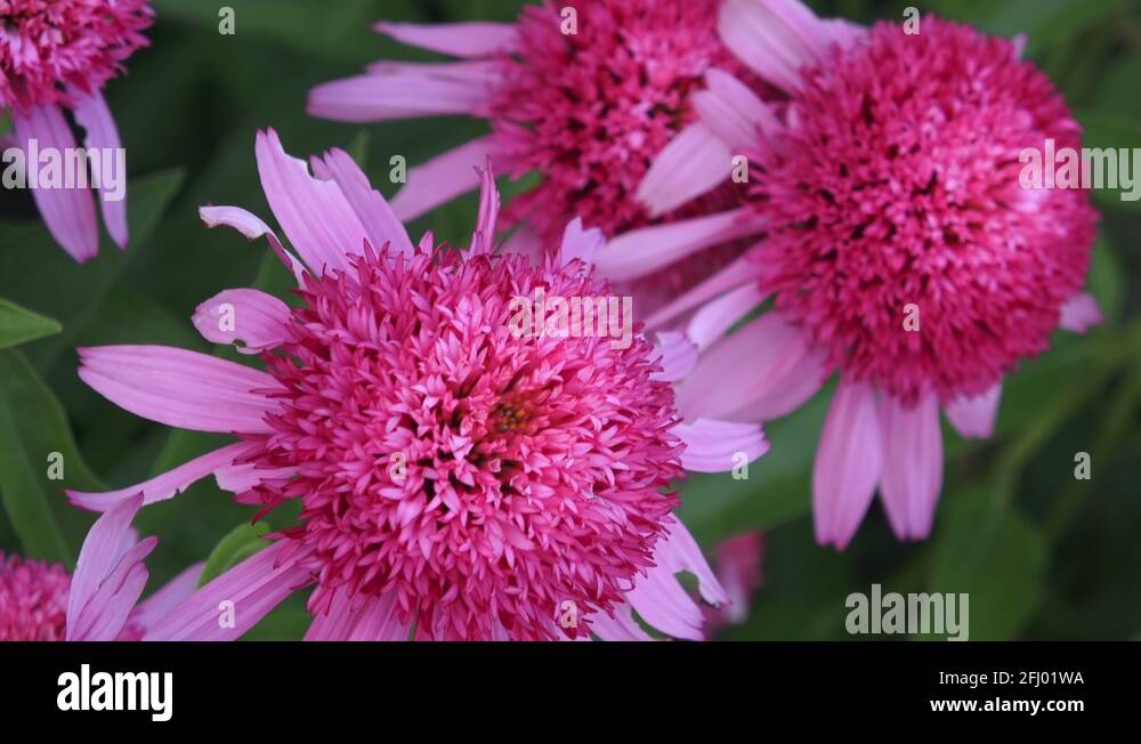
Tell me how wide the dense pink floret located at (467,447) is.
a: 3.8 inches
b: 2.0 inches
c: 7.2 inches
b
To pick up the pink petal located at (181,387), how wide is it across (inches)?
0.4 inches
